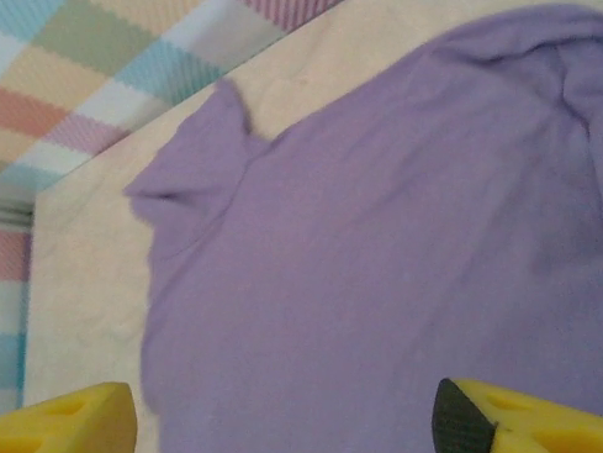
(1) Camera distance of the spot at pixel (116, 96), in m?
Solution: Maybe 0.541 m.
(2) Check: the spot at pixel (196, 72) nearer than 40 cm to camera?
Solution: no
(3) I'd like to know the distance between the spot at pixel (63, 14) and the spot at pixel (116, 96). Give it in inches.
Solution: Roughly 5.2 in in a straight line.
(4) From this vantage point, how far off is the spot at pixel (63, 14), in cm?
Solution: Maybe 41.4 cm.
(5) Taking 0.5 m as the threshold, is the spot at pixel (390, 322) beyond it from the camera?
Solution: no
